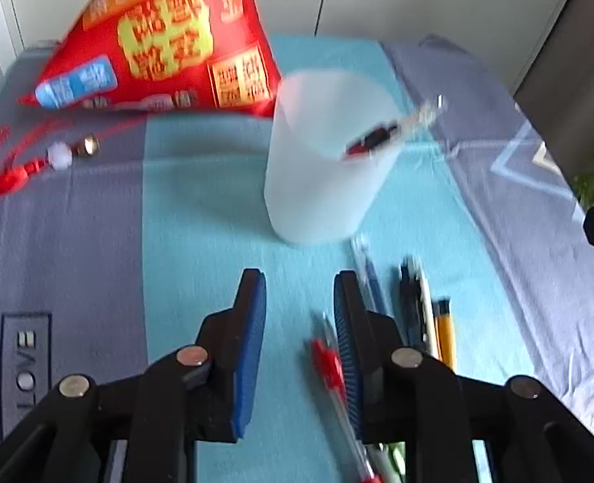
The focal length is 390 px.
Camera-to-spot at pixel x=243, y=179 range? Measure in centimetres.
28.1 centimetres.
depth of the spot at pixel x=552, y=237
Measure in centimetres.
30.0 centimetres.
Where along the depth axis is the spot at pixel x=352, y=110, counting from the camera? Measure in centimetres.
22.6 centimetres.
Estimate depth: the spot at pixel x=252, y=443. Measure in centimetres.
19.5 centimetres.
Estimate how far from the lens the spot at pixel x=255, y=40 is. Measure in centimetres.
25.9 centimetres.
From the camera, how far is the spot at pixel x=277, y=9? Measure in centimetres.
54.6 centimetres.
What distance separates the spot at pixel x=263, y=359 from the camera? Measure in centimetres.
22.2 centimetres.
